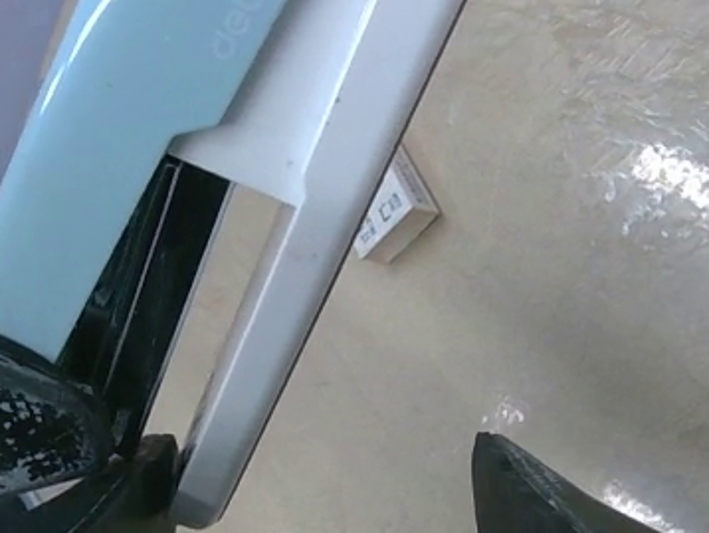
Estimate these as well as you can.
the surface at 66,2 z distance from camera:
54 cm
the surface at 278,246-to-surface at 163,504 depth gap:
3 cm
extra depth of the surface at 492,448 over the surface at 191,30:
5 cm
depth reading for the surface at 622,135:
25 cm
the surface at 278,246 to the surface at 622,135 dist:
19 cm
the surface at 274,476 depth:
32 cm
